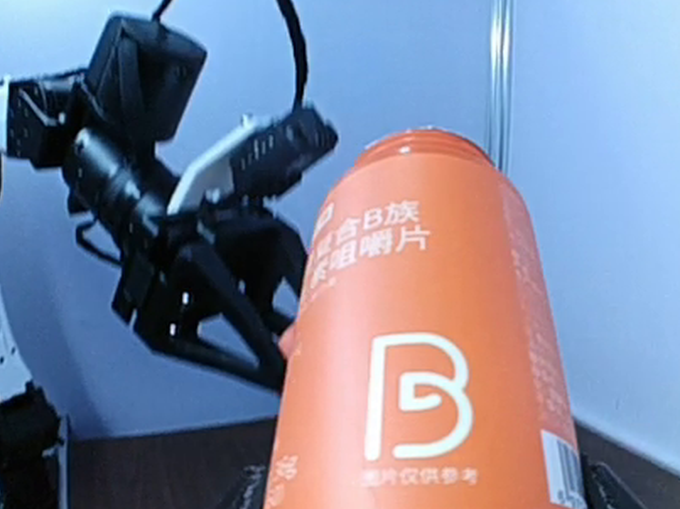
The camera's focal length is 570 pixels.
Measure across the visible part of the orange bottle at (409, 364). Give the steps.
Real size ≈ 4.5 cm
Edges: (289, 364), (561, 364)
Size in pixels = 561 - 289 = 272 px
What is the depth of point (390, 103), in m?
0.913
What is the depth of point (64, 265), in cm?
67.1
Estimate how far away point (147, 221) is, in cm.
27.1
